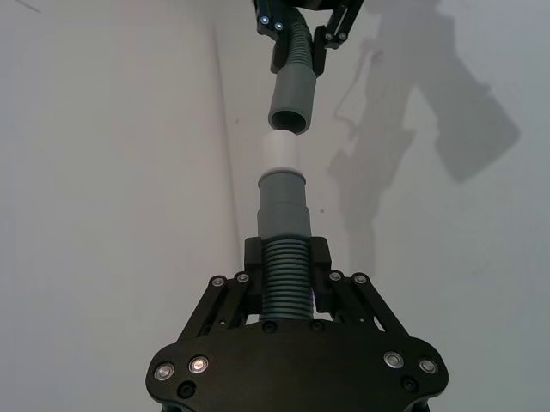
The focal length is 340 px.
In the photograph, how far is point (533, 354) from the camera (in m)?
0.206

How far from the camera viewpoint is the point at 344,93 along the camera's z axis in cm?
39.9

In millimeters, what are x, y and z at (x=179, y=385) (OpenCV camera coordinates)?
(-27, 51, 95)

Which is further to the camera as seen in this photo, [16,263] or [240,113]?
[240,113]

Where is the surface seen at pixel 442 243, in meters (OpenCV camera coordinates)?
(0.133, 0.028, 0.266)

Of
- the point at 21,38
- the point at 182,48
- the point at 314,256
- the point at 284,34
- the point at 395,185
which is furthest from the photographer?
the point at 182,48

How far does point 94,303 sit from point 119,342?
0.158 ft

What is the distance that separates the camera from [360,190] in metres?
0.338

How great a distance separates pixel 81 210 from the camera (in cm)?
38.9

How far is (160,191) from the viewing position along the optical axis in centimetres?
49.3

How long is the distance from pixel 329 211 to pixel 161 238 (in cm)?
23.5

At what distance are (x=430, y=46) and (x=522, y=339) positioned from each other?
0.272 metres

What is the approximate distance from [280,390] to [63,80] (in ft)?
1.696

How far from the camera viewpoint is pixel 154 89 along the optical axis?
0.567 m

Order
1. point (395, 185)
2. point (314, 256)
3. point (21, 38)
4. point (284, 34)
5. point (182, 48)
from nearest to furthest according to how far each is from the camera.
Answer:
point (314, 256) → point (284, 34) → point (395, 185) → point (21, 38) → point (182, 48)

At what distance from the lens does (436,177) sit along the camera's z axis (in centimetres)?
28.8

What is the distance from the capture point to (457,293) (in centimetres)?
24.6

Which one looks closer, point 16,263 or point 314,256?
point 314,256

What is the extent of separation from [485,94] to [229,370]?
29.8 centimetres

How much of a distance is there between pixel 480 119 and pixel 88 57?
0.517 metres

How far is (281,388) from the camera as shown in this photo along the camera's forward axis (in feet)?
0.306

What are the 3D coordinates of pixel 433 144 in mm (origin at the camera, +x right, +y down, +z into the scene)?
(142, -56, 299)

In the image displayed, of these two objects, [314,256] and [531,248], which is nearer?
[314,256]
